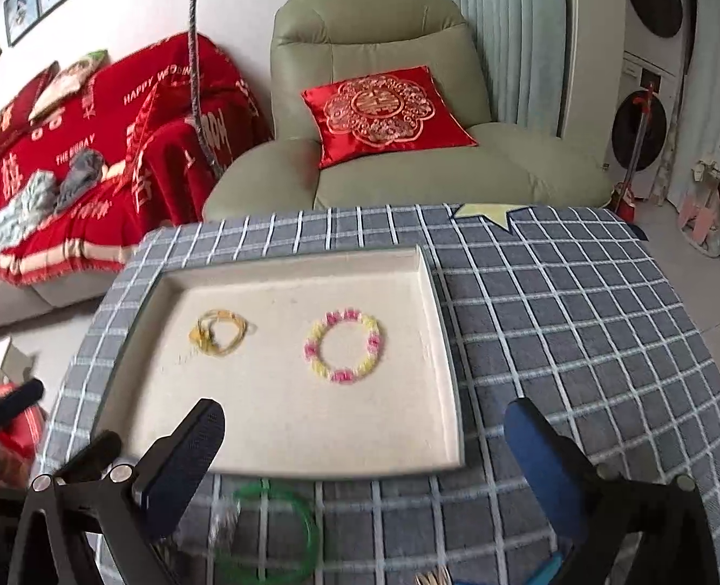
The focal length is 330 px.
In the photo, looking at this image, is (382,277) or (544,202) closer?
(382,277)

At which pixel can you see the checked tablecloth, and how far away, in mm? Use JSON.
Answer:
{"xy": [561, 317], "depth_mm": 279}

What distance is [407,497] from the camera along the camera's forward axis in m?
0.188

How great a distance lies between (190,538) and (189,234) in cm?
40.0

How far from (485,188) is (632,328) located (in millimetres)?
461

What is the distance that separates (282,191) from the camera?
652mm

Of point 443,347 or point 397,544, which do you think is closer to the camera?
point 397,544

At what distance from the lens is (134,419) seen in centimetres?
23.5

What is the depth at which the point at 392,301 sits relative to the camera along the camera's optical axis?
310 mm

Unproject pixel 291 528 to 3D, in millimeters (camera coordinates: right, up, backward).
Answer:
(-46, -156, -176)

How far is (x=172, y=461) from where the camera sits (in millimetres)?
69

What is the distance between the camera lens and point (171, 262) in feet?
1.316

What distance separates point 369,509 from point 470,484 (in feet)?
0.229

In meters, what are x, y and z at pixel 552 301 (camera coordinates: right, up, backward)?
(0.193, -0.007, -0.294)

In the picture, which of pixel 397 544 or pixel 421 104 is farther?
pixel 421 104

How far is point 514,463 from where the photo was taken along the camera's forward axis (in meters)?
0.193

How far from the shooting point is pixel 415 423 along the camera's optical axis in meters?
0.224

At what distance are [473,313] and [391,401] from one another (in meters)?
0.116
